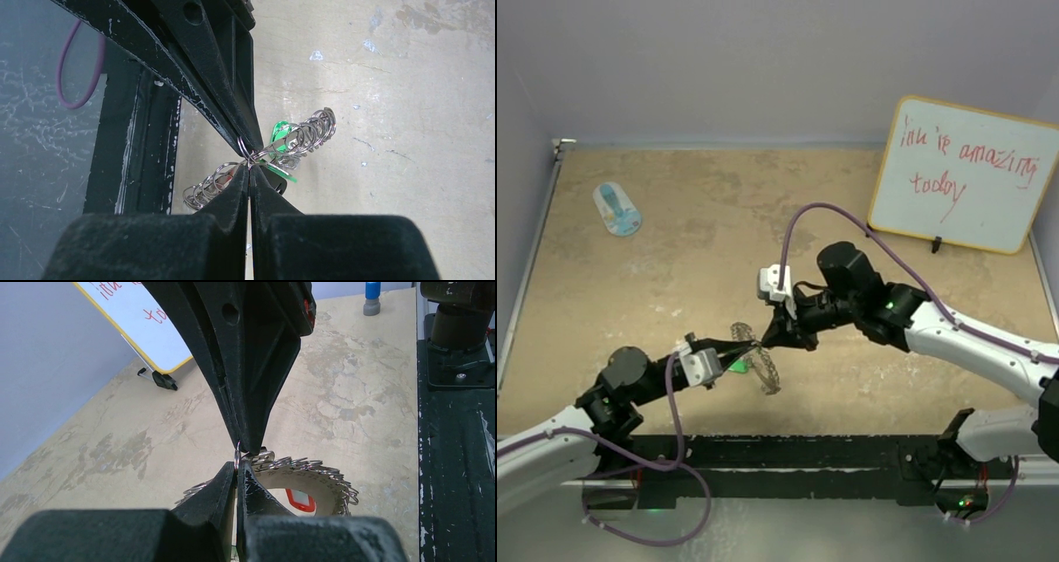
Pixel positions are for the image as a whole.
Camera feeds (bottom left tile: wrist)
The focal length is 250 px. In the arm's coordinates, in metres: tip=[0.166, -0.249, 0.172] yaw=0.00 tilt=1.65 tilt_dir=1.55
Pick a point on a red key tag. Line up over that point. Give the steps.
Red key tag: pixel (300, 499)
Going straight down, the gripper lands at: (289, 558)
Error right in the image: about 0.028 m
Error up in the image: about 0.011 m
Image right, in the arm's axes = (cos(yaw), sin(yaw)) = (cos(0.00), sin(0.00)) = (1.000, 0.000)
Image up, in the arm's axes = (-sin(yaw), cos(yaw)) = (0.000, 1.000)
Move = error right * image right + error up * image up = 0.028 * (1.000, 0.000) + 0.011 * (0.000, 1.000) = (0.028, 0.011) m
Goal = tip + move = (0.166, -0.249) + (0.028, 0.011) = (0.194, -0.238) m
Length of the move = sqrt(0.028^2 + 0.011^2) = 0.030 m
Lined up already (within 0.02 m)? 0.030 >= 0.02, so no
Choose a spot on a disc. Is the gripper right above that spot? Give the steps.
Disc: pixel (318, 480)
Going straight down, the gripper lands at: (289, 558)
Error right in the image: about 0.044 m
Error up in the image: about 0.012 m
Image right, in the arm's axes = (cos(yaw), sin(yaw)) = (cos(0.00), sin(0.00)) = (1.000, 0.000)
Image up, in the arm's axes = (-sin(yaw), cos(yaw)) = (0.000, 1.000)
Move = error right * image right + error up * image up = 0.044 * (1.000, 0.000) + 0.012 * (0.000, 1.000) = (0.044, 0.012) m
Goal = tip + move = (0.166, -0.249) + (0.044, 0.012) = (0.210, -0.237) m
Length of the move = sqrt(0.044^2 + 0.012^2) = 0.046 m
Lined up (within 0.02 m)? 0.046 >= 0.02, so no
